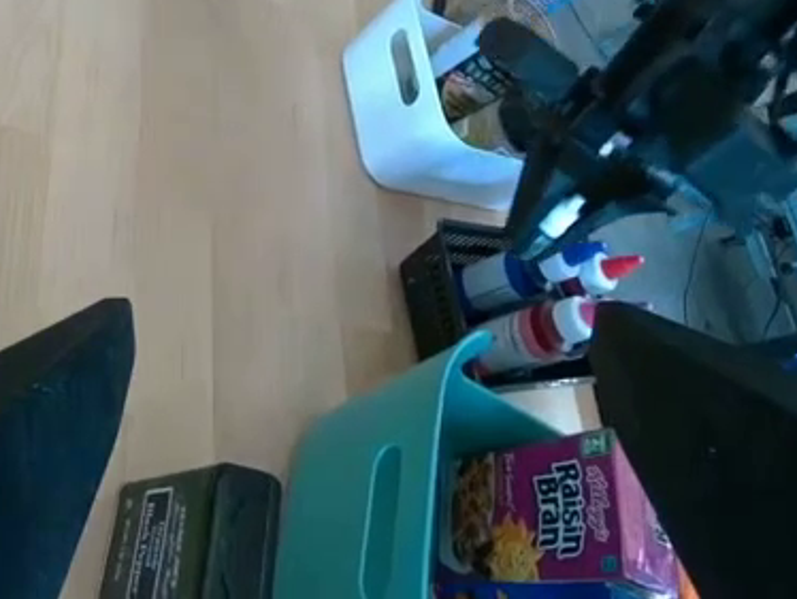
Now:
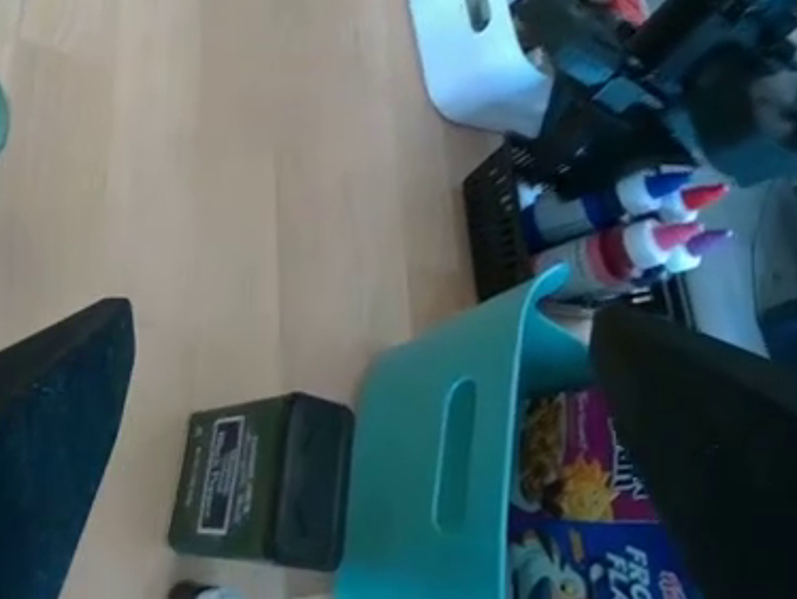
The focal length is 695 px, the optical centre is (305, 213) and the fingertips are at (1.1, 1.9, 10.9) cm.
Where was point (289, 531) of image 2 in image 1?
out of view
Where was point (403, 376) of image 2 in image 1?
[337, 438]
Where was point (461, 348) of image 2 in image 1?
[389, 413]
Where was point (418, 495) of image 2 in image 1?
[346, 563]
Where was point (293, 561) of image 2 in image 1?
out of view
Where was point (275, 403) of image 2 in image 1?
[204, 475]
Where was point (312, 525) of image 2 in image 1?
[237, 598]
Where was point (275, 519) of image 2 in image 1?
[201, 593]
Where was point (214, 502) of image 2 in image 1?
[142, 576]
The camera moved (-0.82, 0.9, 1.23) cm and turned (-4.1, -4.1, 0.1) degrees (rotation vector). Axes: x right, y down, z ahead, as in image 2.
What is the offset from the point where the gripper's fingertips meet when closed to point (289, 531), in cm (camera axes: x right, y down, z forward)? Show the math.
In image 1: out of view, so can't triangulate
Estimated depth ≈ 22.9 cm
Right of the camera = (x - centre x) * depth / focal length = (289 - 305) * 22.9 / 695 = -0.5 cm
Down from the camera = (y - centre y) * depth / focal length = (531 - 213) * 22.9 / 695 = 10.5 cm
Offset = (right, down, depth) - fingertips = (-0.5, 10.5, 22.9) - (1.1, 1.9, 10.9) = (-1.6, 8.6, 12.0) cm
If I closed now, would that point be between the fingertips? no
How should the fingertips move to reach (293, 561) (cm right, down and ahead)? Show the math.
In image 1: out of view, so can't triangulate
Estimated depth ≈ 22.7 cm
Right of the camera = (x - centre x) * depth / focal length = (293 - 305) * 22.7 / 695 = -0.4 cm
Down from the camera = (y - centre y) * depth / focal length = (561 - 213) * 22.7 / 695 = 11.4 cm
Offset = (right, down, depth) - fingertips = (-0.4, 11.4, 22.7) - (1.1, 1.9, 10.9) = (-1.5, 9.5, 11.8) cm
If I closed now, would that point be between the fingertips? no
